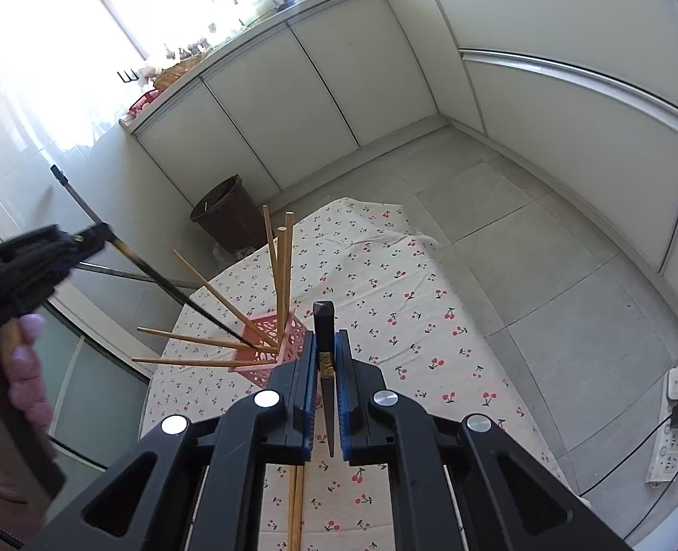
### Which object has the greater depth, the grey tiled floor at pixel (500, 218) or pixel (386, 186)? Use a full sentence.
Of the grey tiled floor at pixel (500, 218) and pixel (386, 186), the one farther from the camera is pixel (386, 186).

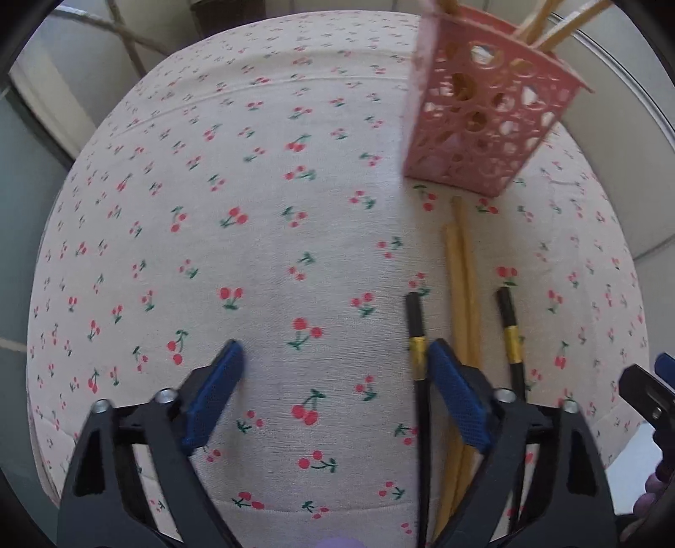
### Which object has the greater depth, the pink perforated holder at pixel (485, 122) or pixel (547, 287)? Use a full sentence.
Of the pink perforated holder at pixel (485, 122) and pixel (547, 287), the one farther from the camera is pixel (547, 287).

